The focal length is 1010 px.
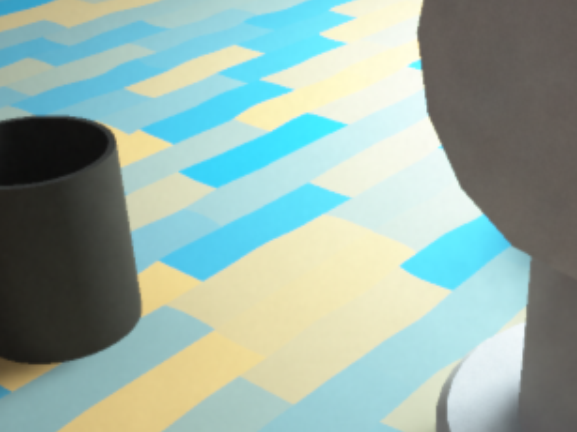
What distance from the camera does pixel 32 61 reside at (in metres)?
0.76

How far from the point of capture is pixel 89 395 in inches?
16.46

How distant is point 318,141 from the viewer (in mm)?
623

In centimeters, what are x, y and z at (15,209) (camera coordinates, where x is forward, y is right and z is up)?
(40.3, -10.3, 0.2)

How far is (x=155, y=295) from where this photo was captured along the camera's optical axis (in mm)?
481

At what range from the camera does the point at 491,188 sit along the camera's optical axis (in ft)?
0.89

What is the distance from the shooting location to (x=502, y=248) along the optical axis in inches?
19.72

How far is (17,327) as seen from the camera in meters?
0.43

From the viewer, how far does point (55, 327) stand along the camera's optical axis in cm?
43.0

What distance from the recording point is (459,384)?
35.4 cm
